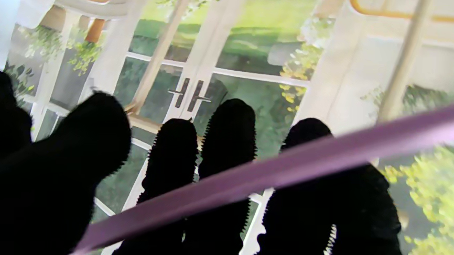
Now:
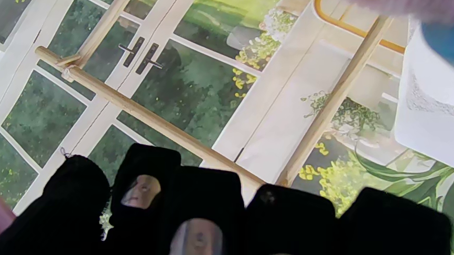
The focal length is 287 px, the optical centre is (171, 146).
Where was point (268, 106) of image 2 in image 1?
[325, 113]
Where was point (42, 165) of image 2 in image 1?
[117, 212]
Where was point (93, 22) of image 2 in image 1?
[142, 75]
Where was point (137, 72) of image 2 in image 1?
[189, 110]
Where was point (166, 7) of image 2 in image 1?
[204, 45]
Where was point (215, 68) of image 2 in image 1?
[262, 89]
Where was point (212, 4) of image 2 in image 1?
[247, 31]
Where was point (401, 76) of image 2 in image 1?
out of view
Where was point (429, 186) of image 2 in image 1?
out of view
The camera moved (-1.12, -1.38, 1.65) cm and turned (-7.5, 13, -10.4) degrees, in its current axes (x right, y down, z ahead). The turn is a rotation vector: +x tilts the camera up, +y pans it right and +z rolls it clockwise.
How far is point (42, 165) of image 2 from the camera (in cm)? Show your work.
Match in image 1: (117, 212)
Lens distortion: small
Without the rotation = (117, 212) rotated by (7.5, -13, 10.4) degrees = (39, 159)
Parallax in y = 159 - 165 = -6 px, too small to triangulate
Depth by eye ≈ 62.7 cm
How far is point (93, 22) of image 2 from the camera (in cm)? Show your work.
Match in image 1: (142, 75)
Lens distortion: small
Without the rotation = (142, 75) rotated by (7.5, -13, 10.4) degrees = (89, 18)
Parallax in x = 89 - 93 = -4 px, too small to triangulate
Depth by eye ≈ 67.5 cm
